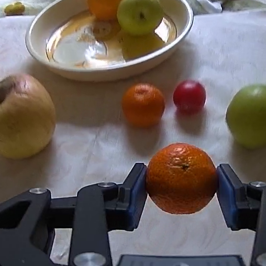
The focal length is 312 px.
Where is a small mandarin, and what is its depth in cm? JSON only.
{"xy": [142, 105], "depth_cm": 25.8}
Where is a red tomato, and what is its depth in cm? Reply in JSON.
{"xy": [189, 96], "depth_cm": 27.5}
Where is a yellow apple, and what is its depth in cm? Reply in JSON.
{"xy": [16, 115], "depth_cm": 21.2}
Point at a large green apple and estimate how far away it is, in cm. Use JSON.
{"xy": [257, 115], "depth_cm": 23.2}
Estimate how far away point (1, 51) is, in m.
0.362
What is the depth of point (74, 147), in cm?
25.7
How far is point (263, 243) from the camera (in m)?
0.064
